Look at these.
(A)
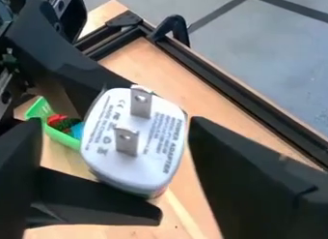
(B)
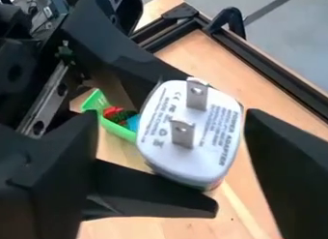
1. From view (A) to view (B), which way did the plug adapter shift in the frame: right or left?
right
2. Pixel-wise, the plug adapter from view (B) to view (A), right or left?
left
